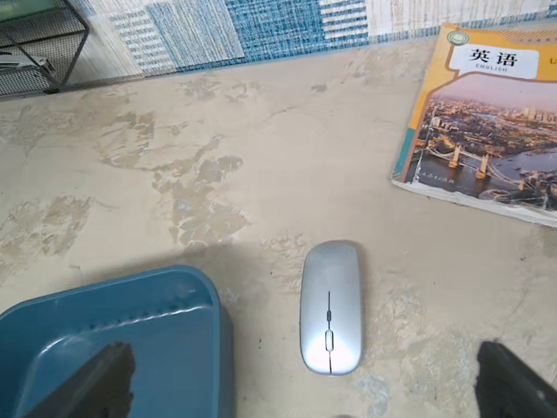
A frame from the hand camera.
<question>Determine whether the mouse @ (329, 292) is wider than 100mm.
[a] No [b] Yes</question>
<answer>[a]</answer>
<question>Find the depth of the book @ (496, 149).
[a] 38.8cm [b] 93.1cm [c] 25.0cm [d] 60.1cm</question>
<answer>[a]</answer>
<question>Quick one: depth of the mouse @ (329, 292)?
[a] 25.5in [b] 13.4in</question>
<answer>[b]</answer>
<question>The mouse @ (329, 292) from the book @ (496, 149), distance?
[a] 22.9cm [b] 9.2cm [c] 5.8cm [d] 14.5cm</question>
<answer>[a]</answer>
